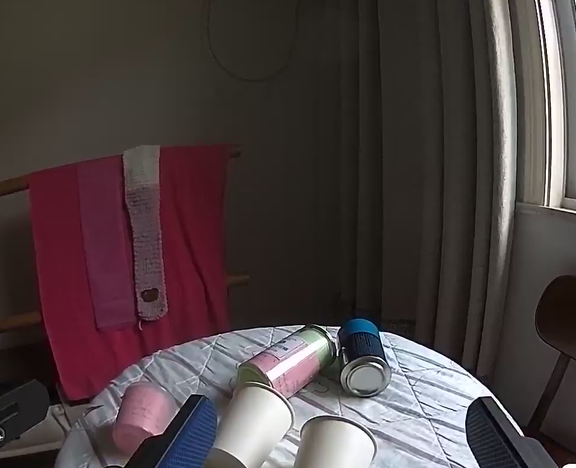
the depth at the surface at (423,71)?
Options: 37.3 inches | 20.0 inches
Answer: 37.3 inches
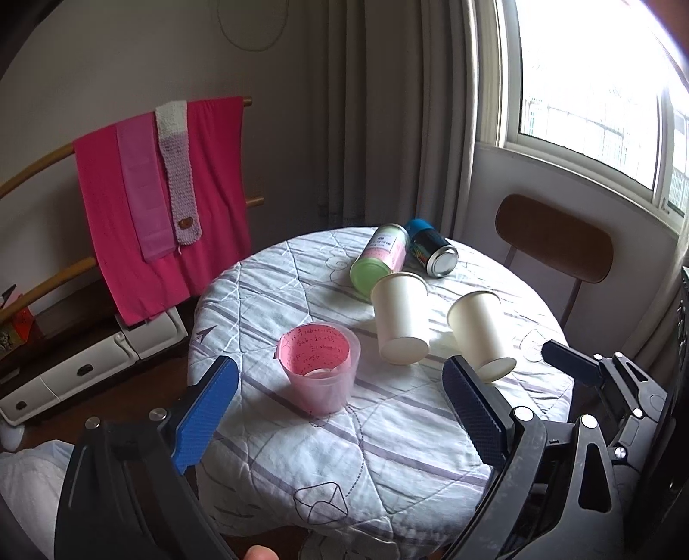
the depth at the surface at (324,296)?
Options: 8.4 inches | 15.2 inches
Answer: 15.2 inches
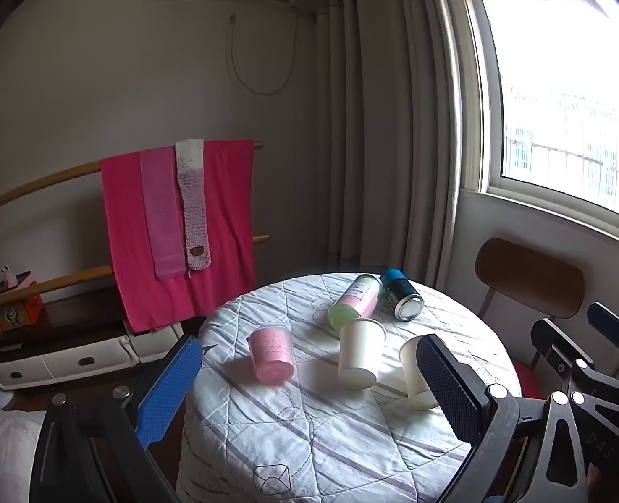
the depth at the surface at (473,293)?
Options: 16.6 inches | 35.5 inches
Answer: 35.5 inches
